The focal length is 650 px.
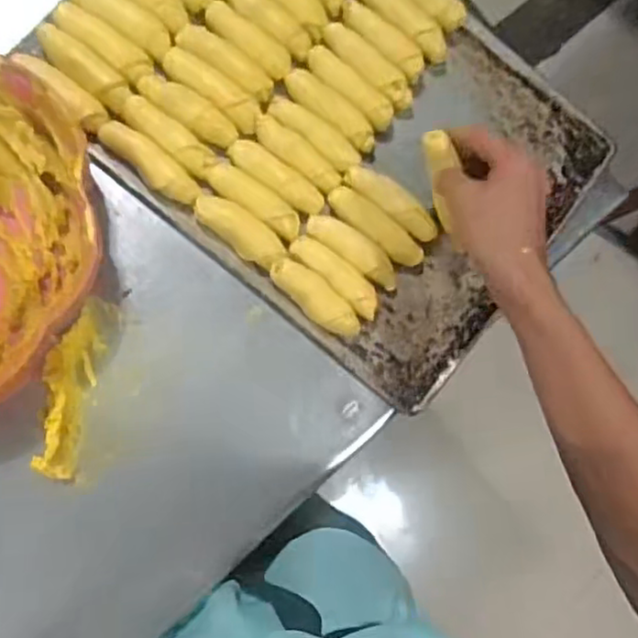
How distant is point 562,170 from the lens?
644mm

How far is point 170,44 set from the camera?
56.5 centimetres

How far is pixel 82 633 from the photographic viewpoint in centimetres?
51.4

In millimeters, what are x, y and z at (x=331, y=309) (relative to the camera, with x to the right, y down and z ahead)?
(9, -5, 558)

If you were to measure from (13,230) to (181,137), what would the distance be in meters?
0.156

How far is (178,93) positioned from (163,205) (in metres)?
0.092

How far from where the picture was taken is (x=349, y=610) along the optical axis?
0.434 metres

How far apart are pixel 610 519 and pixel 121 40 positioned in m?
0.516

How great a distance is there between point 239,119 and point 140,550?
0.378 meters

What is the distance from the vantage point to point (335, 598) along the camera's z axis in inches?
17.52

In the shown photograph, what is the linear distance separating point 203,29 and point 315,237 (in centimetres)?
19.6

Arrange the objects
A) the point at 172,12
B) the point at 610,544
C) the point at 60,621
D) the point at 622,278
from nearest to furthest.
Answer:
the point at 610,544 < the point at 60,621 < the point at 172,12 < the point at 622,278

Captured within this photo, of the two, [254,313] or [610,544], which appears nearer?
[610,544]

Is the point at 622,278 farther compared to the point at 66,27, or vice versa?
the point at 622,278

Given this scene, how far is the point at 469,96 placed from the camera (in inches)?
25.14

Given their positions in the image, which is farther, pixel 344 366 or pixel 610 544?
pixel 344 366

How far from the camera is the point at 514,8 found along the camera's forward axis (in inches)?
69.14

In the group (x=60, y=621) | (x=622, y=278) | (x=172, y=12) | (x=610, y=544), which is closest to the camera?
(x=610, y=544)

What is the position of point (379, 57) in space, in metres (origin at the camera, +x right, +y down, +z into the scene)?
(0.050, -0.225, 0.606)

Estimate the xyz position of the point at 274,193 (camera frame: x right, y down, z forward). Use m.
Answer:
(-0.039, -0.102, 0.562)

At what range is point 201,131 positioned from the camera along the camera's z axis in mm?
561

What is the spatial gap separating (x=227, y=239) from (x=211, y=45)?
164mm

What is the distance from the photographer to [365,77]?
60.2 centimetres
